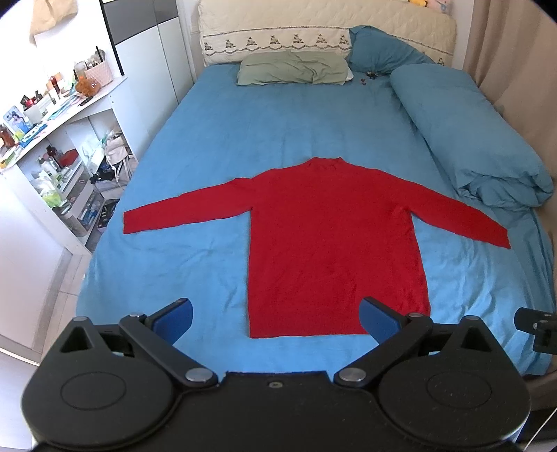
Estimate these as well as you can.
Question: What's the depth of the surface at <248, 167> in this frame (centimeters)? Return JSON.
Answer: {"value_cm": 85.4}

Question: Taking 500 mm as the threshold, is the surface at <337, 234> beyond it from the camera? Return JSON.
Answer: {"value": true}

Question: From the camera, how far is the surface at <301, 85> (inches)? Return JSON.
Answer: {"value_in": 48.8}

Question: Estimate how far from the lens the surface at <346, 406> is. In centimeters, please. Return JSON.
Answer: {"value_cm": 5.0}

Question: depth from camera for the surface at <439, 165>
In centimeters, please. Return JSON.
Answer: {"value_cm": 81.7}

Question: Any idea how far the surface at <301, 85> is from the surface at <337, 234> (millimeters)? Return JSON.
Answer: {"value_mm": 1026}

